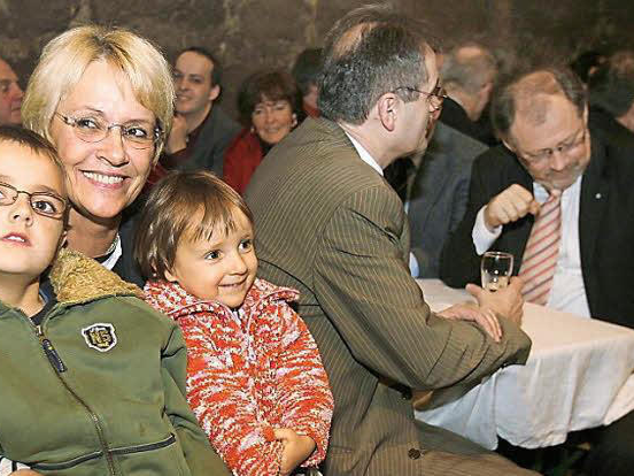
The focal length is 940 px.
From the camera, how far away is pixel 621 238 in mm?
3506

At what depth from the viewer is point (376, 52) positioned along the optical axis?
2692 mm

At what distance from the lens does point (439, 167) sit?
4585 millimetres

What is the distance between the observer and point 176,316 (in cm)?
206

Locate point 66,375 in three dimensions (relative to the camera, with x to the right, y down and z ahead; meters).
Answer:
(-0.47, 0.26, 1.74)

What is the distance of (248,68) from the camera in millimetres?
6987

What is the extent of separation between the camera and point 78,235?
2.30m

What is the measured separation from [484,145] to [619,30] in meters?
4.71

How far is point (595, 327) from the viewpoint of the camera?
308 cm

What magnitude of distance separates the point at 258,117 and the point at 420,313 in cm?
380

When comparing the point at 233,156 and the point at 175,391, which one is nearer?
the point at 175,391

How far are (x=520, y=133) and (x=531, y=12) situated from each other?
5157mm

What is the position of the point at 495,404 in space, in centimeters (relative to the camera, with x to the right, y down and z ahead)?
(54, 51, 287)

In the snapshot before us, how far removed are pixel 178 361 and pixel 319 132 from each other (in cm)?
93

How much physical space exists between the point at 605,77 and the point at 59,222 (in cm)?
436

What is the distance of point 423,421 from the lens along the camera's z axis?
9.79 feet

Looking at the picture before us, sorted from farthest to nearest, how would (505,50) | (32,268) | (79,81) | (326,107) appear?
(505,50)
(326,107)
(79,81)
(32,268)

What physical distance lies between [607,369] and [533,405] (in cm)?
32

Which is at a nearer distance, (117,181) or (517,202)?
(117,181)

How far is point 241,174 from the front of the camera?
19.0 ft

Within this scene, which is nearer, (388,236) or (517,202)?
(388,236)

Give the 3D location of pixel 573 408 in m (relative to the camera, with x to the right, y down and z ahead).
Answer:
(0.81, 0.54, 2.98)

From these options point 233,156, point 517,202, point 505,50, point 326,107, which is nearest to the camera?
point 326,107
